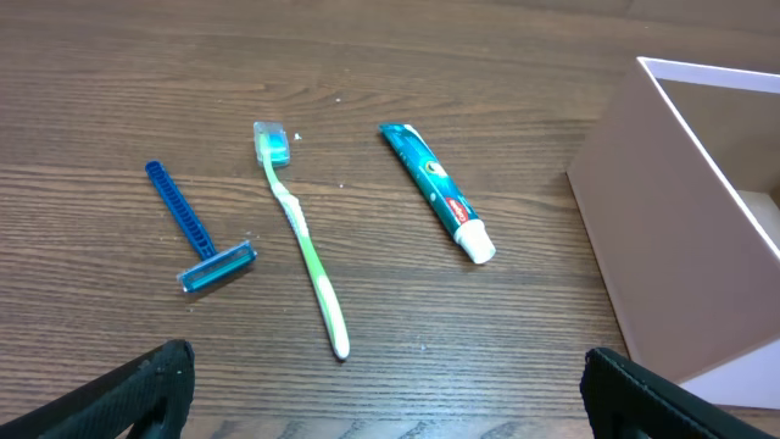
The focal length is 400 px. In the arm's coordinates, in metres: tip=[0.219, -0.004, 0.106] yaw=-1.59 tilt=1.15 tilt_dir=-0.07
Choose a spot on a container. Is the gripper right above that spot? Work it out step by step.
Container: at (683, 226)
Spot straight below the gripper: below the picture
Error right in the picture ≈ 0.156 m
Error up in the picture ≈ 0.092 m
Picture right, in the arm's axes = (cos(yaw), sin(yaw)) = (cos(-1.59), sin(-1.59)) = (-0.019, -1.000)
Picture up, in the arm's axes = (-sin(yaw), cos(yaw)) = (1.000, -0.019)
Move = error right * picture right + error up * picture up = 0.156 * (-0.019, -1.000) + 0.092 * (1.000, -0.019) = (0.089, -0.158) m
New position = tip + move = (0.219, -0.004) + (0.089, -0.158) = (0.308, -0.162) m
Distance to move = sqrt(0.089^2 + (-0.158)^2) = 0.181 m
Lined up (within 0.02 m)? 0.181 >= 0.02, so no
